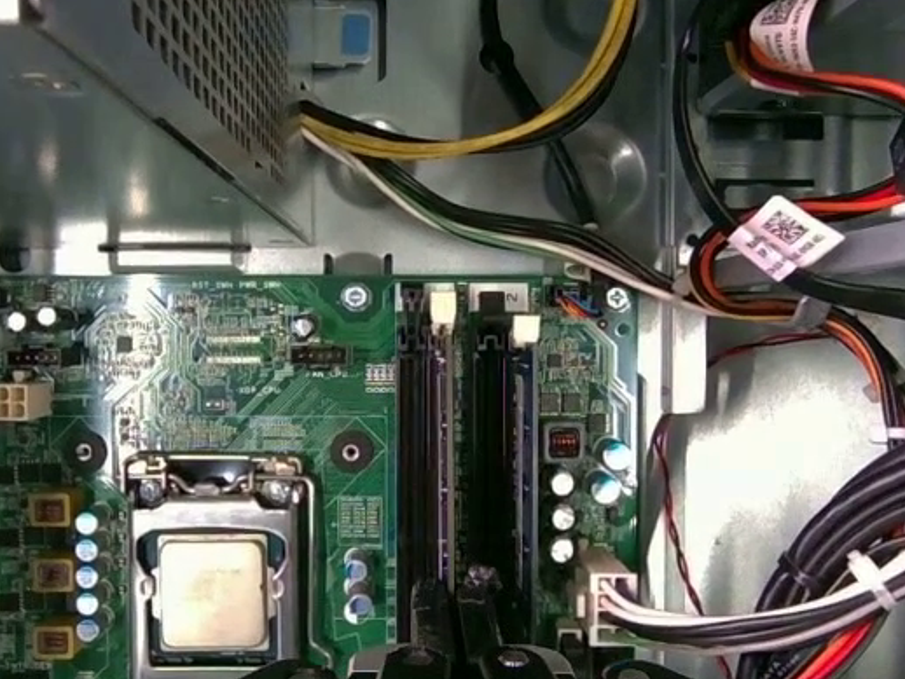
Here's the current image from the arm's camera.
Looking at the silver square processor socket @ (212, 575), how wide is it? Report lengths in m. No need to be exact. ~0.03 metres.
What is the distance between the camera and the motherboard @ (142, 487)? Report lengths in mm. ~191 millimetres.
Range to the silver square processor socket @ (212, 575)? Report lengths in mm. ~189 millimetres.
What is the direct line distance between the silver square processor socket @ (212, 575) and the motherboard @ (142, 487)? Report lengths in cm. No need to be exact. ~3 centimetres.
